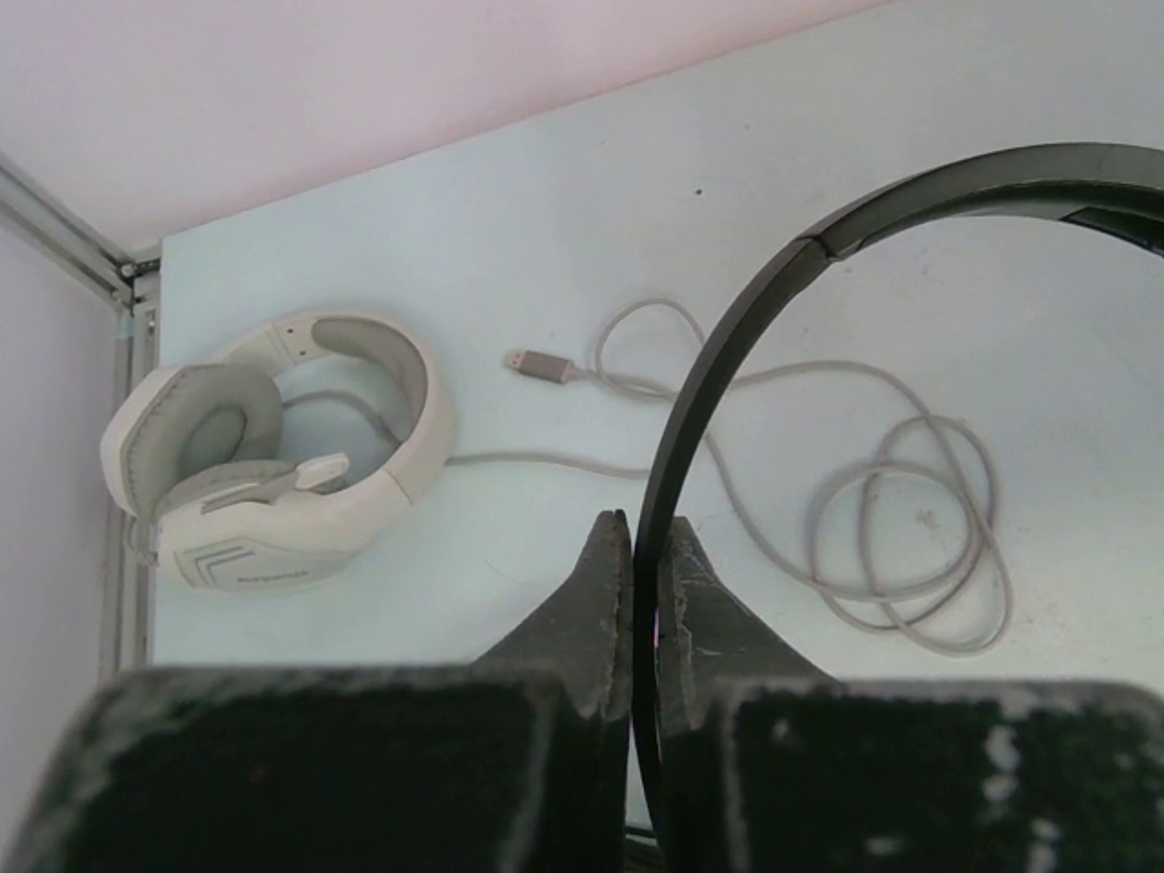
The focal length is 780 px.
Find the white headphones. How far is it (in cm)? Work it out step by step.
Position in the image: (268, 522)
Endpoints: (135, 516), (444, 391)
Span in the image = √((444 - 135)² + (516 - 391)²) = 333 px
Physical span ≈ 19.7 cm
Depth = focal length · physical span / span in the image = 780 · 19.7 / 333 = 46.1 cm
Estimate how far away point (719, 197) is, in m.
0.598
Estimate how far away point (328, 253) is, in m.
0.630
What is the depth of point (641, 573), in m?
0.115
